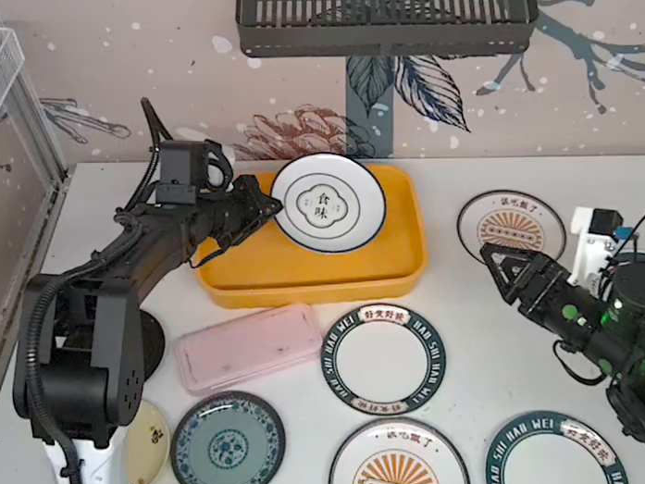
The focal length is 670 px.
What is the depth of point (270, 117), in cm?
119.9
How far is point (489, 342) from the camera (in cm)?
97.0
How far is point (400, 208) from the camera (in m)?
1.140
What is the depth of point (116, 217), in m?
0.769
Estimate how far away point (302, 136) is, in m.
1.228
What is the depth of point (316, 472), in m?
0.865
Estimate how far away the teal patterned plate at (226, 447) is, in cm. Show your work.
Edges: (168, 447), (285, 447)
Real size ~ 15.3 cm
Apparent size = 285 - 168 = 117 px
Distance from the camera = focal length * real size / apparent size = 670 * 15.3 / 117 = 87.6 cm
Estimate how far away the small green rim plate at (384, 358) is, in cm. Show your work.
Edges: (321, 358), (447, 358)
Real size ~ 18.1 cm
Apparent size = 447 - 321 = 126 px
Distance from the camera = focal length * real size / apparent size = 670 * 18.1 / 126 = 96.2 cm
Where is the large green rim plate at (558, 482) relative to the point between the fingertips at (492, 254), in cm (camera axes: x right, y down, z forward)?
9.7, 29.3, 6.0
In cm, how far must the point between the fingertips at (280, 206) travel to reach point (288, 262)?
9.0
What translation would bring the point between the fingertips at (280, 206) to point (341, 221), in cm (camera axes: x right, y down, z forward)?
9.0, 2.2, 0.6
